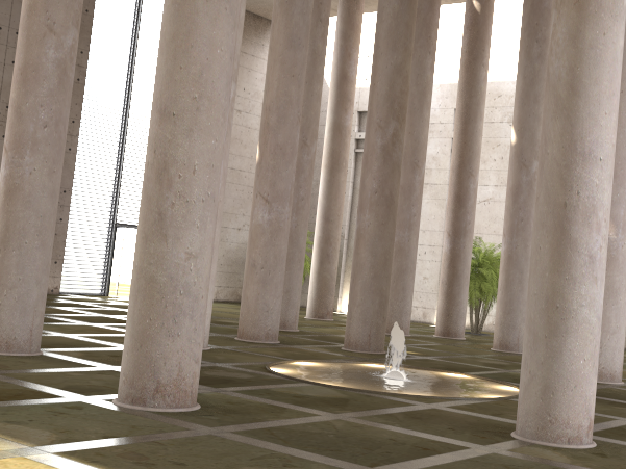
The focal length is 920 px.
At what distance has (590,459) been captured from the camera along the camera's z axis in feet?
28.5

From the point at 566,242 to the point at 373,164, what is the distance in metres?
9.01

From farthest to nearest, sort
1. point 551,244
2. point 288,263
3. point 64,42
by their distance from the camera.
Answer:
point 288,263 > point 64,42 > point 551,244

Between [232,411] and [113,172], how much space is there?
68.9 ft

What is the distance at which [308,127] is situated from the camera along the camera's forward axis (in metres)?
22.1

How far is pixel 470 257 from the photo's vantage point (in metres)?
24.8

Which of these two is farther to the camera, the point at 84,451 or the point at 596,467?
the point at 596,467

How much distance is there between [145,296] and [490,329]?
21.4m

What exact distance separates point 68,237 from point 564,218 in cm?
2169

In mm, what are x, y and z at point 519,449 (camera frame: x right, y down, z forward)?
(1999, 2090, 8885)

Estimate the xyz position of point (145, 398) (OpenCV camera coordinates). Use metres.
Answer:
(-1.65, 1.63, 9.40)

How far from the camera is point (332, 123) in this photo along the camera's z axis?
27.8m

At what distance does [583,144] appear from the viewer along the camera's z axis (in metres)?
9.35

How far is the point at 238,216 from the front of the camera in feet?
110

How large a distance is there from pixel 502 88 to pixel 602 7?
20.9 metres

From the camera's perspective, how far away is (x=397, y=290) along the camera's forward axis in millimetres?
23856

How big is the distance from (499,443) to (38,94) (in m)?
7.86

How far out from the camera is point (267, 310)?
59.6 feet

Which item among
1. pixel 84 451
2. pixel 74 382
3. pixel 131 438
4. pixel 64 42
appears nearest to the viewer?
pixel 84 451

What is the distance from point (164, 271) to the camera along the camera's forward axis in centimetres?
944

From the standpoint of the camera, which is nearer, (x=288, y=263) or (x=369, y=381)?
(x=369, y=381)

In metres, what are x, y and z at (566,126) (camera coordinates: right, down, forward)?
(2.64, -1.13, 9.43)
